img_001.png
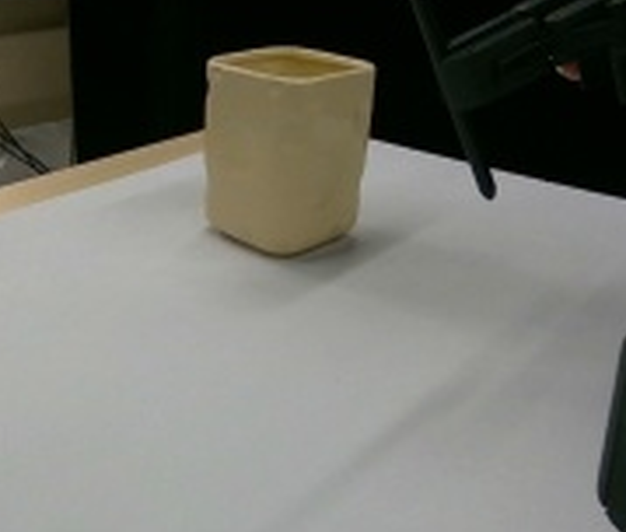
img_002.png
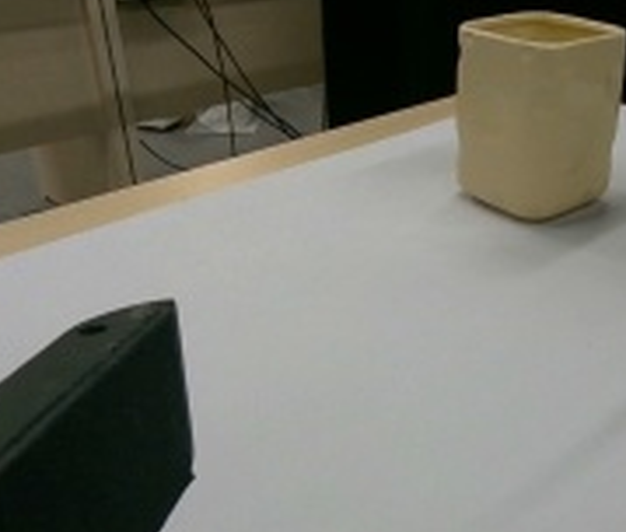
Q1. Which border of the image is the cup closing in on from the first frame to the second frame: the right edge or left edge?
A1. right edge

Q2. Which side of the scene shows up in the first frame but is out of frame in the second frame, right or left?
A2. right

